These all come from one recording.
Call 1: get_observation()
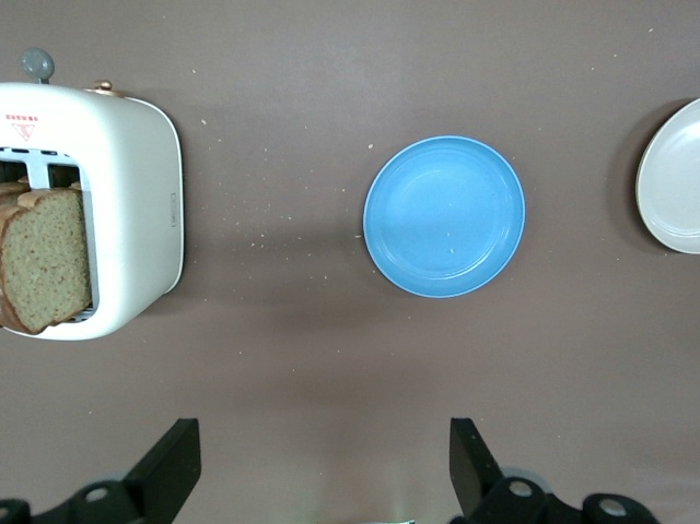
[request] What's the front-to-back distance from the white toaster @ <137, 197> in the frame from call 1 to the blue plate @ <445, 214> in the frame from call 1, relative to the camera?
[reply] 14.5 centimeters
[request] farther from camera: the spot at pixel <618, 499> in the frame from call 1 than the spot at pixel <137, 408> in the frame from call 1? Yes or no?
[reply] No
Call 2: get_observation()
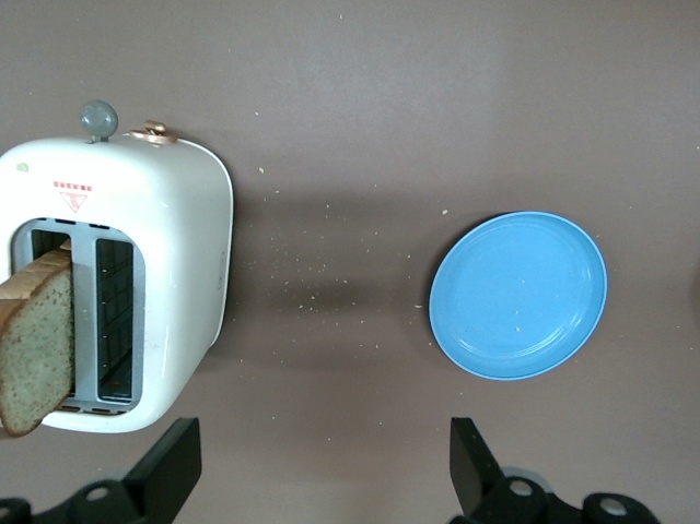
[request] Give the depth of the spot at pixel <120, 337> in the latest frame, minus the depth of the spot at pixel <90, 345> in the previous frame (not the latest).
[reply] -21.9 centimeters
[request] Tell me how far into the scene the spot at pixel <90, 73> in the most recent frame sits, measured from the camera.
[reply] 39.7 centimeters
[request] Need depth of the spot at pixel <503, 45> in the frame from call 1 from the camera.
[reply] 48.4 centimeters
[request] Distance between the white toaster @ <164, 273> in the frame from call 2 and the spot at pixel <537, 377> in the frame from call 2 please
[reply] 44.4 centimeters
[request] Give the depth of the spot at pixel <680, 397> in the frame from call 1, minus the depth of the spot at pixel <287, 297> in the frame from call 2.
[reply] 15.7 centimeters
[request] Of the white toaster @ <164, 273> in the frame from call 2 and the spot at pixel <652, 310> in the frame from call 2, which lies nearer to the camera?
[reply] The white toaster @ <164, 273> in the frame from call 2
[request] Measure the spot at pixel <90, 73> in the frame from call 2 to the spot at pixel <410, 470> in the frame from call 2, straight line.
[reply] 57.5 centimeters
